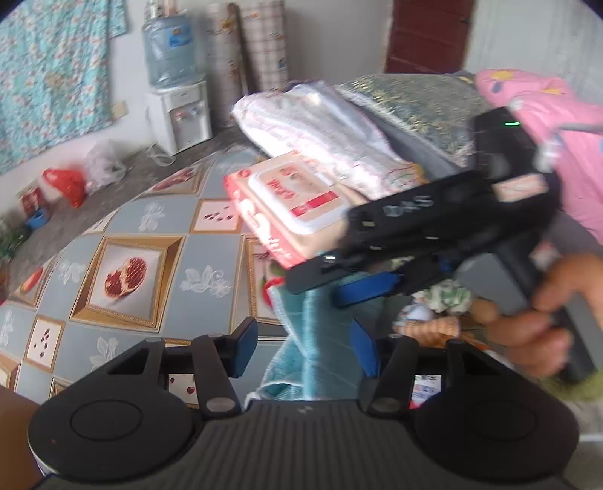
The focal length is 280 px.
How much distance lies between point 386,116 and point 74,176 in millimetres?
1428

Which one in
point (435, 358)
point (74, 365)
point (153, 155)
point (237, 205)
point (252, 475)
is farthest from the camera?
point (153, 155)

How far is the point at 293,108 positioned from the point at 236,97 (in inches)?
52.26

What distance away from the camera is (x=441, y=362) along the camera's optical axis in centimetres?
8.3

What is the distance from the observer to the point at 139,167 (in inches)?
49.46

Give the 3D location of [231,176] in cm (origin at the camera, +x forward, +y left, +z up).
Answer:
(32.8, 8.6, 9.7)

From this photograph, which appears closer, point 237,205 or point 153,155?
point 237,205

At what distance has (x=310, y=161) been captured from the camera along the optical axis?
0.338 metres

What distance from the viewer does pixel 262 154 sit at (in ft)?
1.468

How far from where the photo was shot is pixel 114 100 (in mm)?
1077

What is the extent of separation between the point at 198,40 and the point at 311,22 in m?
0.886

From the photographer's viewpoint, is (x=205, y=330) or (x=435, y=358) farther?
(x=205, y=330)

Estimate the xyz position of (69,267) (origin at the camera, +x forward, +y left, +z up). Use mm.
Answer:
(287, 314, -14)

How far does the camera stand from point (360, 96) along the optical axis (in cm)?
46.7

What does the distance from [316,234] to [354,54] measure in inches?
94.38

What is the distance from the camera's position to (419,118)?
0.427m

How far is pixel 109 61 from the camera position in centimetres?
92.3

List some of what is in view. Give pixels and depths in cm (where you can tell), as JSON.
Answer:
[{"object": "patterned table", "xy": [150, 225], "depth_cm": 33.8}, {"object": "dark cushion", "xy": [414, 101], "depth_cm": 45.5}, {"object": "pink cloth", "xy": [546, 112]}, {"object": "teal towel", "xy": [312, 339]}, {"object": "water dispenser", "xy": [181, 112]}]
